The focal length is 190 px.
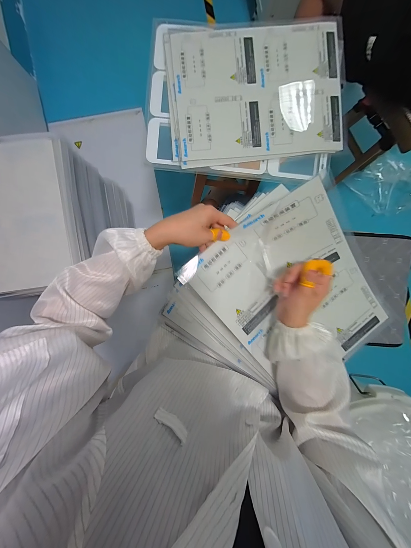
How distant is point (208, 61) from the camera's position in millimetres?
423

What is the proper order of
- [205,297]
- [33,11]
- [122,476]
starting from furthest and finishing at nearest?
1. [33,11]
2. [205,297]
3. [122,476]

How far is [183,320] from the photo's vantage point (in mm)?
425

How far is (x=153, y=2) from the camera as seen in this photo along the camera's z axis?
1.58 m

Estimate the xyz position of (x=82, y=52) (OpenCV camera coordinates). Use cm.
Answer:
(-89.4, -161.3, 140.9)

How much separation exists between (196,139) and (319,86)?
0.974 feet

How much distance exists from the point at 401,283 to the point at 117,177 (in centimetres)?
132.9

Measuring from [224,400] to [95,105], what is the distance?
212.4 centimetres

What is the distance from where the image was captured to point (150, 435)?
211 mm

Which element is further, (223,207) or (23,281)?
(23,281)

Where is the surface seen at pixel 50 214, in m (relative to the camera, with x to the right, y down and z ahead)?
(-0.453, -0.174, 0.566)

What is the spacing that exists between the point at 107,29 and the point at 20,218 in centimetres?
204.7

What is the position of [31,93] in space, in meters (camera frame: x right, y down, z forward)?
(-0.889, -0.922, 0.988)

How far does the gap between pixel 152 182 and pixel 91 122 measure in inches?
15.37

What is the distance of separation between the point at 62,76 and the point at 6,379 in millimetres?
1885

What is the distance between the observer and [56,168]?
51.1 centimetres

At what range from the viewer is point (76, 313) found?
0.29 meters

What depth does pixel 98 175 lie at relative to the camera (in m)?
0.69

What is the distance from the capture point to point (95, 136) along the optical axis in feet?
3.29

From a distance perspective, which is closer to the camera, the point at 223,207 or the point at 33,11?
the point at 223,207

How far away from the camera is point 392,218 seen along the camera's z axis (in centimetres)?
109.0

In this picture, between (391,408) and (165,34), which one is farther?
(391,408)

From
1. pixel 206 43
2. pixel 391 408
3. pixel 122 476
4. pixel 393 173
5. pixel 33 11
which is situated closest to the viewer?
pixel 122 476
